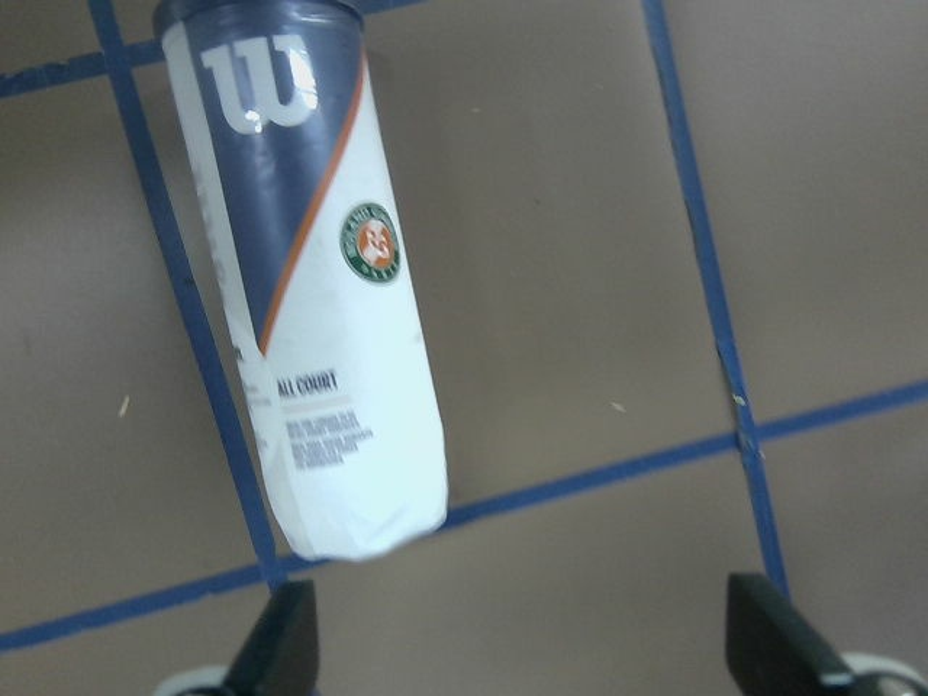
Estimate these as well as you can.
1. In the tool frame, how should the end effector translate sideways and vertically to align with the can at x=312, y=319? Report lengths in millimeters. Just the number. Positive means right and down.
[-67, -60]
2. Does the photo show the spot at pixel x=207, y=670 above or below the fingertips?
below
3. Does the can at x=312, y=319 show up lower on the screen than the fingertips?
no
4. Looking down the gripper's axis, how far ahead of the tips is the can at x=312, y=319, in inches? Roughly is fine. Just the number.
3
